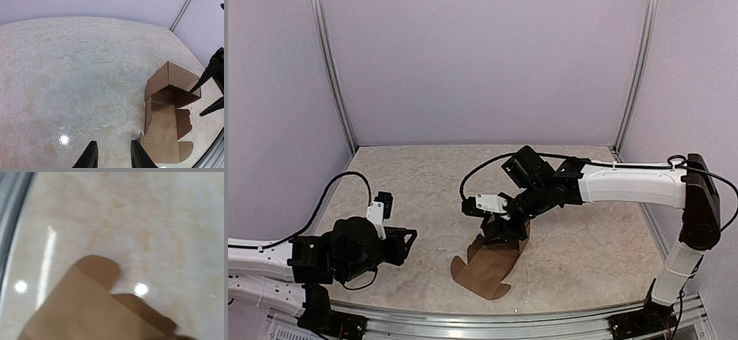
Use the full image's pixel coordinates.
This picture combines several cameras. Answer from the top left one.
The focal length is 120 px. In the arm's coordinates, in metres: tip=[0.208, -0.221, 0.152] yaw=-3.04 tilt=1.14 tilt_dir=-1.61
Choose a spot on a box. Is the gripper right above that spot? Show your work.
Box: at (168, 115)
Going straight down, the gripper lands at: (91, 157)
Gap right in the picture ≈ 0.203 m
Gap up in the picture ≈ 0.104 m
Picture right, in the arm's axes = (cos(yaw), sin(yaw)) = (cos(-3.04), sin(-3.04)) = (-0.995, -0.101)
Picture up, in the arm's axes = (-sin(yaw), cos(yaw)) = (0.101, -0.995)
Move = gap right × picture right + gap up × picture up = 0.203 × (-0.995, -0.101) + 0.104 × (0.101, -0.995) = (-0.191, -0.124) m
Target = tip + move = (0.208, -0.221) + (-0.191, -0.124) = (0.017, -0.345) m
Distance to move = √((-0.191)² + (-0.124)²) = 0.228 m
Lined up (within 0.02 m)? 0.228 ≥ 0.02, so no
